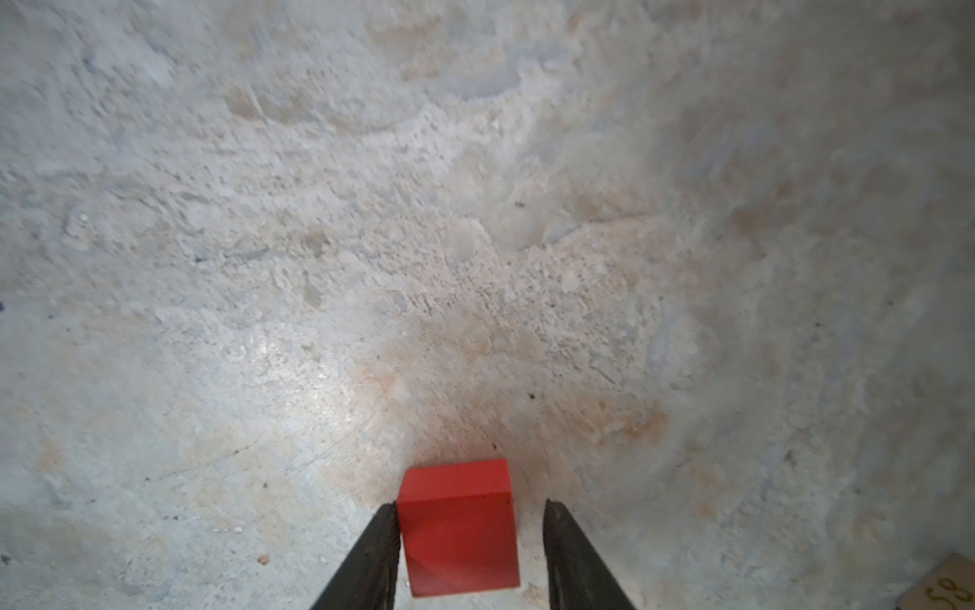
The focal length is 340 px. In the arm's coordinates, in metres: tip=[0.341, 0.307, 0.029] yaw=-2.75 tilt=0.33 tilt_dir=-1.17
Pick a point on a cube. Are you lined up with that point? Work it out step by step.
Cube: pixel (457, 527)
Going straight down, the gripper lands at: (465, 525)
Error right in the image ≈ -0.002 m
Error up in the image ≈ 0.003 m
Image right, in the arm's axes = (cos(yaw), sin(yaw)) = (cos(-2.75), sin(-2.75)) = (-0.924, -0.382)
Image up, in the arm's axes = (-sin(yaw), cos(yaw)) = (0.382, -0.924)
Move = error right · image right + error up · image up = -0.002 · (-0.924, -0.382) + 0.003 · (0.382, -0.924) = (0.003, -0.002) m
New position = tip + move = (0.341, 0.307) + (0.003, -0.002) = (0.344, 0.305) m
Length of the move = √(0.003² + (-0.002)²) = 0.004 m
Lined up (within 0.02 m)? 0.004 < 0.02, so yes
